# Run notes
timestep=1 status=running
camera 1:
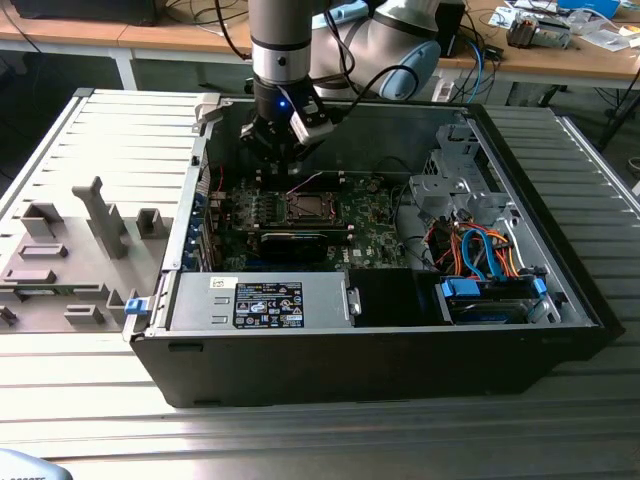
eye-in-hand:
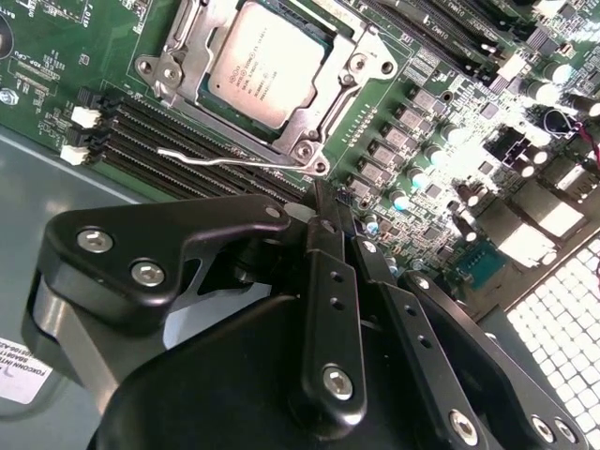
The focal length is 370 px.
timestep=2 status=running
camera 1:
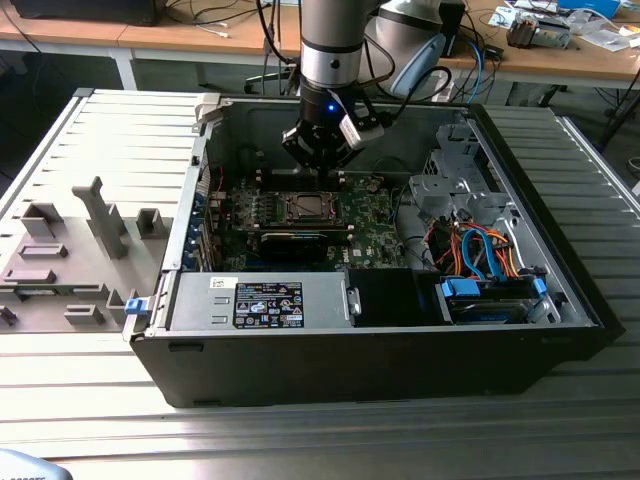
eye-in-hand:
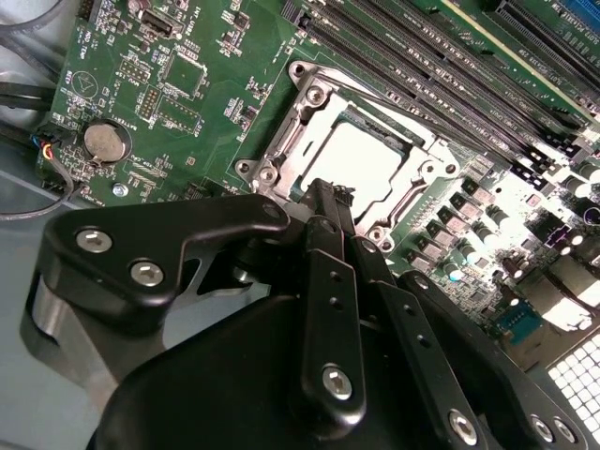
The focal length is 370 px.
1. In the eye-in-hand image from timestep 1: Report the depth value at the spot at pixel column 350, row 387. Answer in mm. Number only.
64
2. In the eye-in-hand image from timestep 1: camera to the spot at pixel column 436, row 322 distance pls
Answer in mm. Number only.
105
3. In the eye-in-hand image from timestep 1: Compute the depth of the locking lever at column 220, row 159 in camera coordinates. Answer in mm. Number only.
187
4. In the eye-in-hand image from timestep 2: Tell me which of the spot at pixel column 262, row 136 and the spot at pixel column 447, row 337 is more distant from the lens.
spot at pixel column 262, row 136
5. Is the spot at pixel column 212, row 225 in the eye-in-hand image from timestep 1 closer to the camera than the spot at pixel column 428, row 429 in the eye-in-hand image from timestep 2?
no
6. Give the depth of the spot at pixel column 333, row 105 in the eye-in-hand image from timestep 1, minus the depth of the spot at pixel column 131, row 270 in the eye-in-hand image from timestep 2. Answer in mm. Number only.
101
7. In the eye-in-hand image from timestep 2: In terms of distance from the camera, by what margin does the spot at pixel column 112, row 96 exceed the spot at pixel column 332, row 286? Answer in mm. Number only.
90
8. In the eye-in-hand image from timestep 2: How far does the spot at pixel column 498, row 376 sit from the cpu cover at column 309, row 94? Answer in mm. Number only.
136
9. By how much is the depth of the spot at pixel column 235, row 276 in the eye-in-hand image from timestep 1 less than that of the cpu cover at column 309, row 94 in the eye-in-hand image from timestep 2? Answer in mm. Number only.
64
